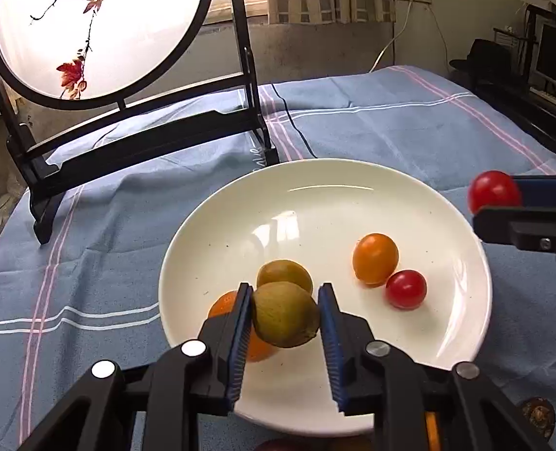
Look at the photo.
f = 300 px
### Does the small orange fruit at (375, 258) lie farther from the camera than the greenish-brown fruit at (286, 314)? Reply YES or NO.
YES.

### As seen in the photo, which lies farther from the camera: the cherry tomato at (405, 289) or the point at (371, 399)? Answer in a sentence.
Ranking the cherry tomato at (405, 289) and the point at (371, 399) by depth, the farther comes out as the cherry tomato at (405, 289).

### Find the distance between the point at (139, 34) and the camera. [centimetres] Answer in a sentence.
The z-distance from the camera to the point at (139, 34) is 27.5 cm.

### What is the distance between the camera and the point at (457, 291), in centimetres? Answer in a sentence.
From where the picture was taken, the point at (457, 291) is about 19.8 cm away.

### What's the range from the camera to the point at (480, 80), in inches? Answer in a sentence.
From the lens, the point at (480, 80) is about 36.2 in away.

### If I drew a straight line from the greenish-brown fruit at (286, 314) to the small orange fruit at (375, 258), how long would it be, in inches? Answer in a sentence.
The greenish-brown fruit at (286, 314) and the small orange fruit at (375, 258) sit about 5.1 in from each other.

